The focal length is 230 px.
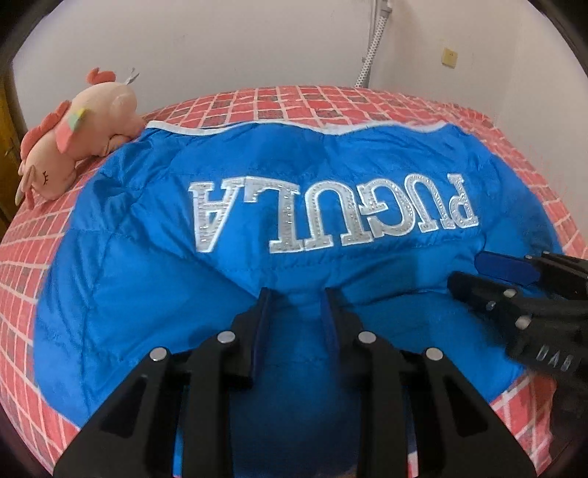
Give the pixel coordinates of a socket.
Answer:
(448,56)

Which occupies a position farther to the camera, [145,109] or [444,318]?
[145,109]

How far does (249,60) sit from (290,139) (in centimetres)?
78.3

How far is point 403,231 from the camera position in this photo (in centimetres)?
13.0

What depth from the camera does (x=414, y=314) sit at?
4.16 inches

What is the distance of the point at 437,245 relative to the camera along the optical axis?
0.132 m

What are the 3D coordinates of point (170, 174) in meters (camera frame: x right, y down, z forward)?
(-0.091, -0.049, 0.140)

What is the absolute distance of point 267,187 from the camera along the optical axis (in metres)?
0.139

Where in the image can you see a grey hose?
(374, 40)

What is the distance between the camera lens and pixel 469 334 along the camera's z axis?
9.3 cm

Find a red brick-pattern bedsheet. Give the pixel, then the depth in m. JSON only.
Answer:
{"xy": [331, 100], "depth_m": 0.377}

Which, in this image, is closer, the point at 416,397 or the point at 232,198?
the point at 416,397

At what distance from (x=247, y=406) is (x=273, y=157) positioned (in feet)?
0.493

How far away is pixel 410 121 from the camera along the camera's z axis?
0.333m

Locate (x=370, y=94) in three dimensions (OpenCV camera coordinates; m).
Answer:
(0.178, -0.352, 0.432)

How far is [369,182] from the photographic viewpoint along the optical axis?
15.1 centimetres

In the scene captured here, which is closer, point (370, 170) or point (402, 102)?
point (370, 170)

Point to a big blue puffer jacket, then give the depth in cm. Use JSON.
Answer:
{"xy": [256, 155], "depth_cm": 15.1}

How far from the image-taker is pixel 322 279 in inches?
4.70

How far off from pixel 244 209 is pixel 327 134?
0.395 feet

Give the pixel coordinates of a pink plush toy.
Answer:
[81,135]

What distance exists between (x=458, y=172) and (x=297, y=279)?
178mm
